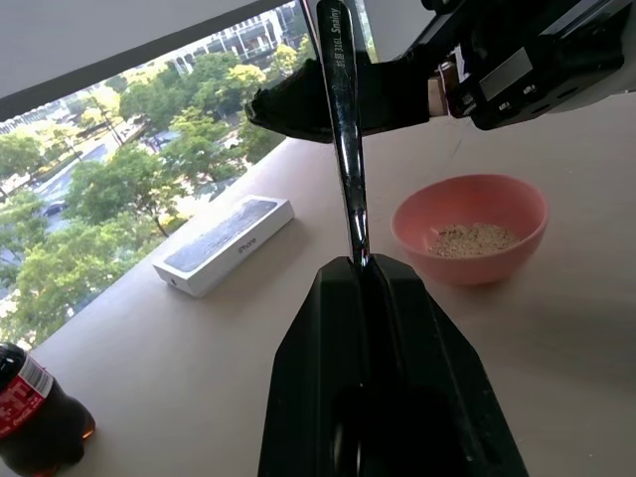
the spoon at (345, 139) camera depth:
100 millimeters
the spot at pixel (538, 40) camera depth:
108 millimeters
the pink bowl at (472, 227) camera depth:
369 millimeters
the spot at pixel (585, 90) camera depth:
127 millimeters
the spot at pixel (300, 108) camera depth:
132 millimeters
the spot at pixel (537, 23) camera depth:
108 millimeters
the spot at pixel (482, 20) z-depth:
124 millimeters
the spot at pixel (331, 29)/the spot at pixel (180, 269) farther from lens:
the spot at pixel (180, 269)
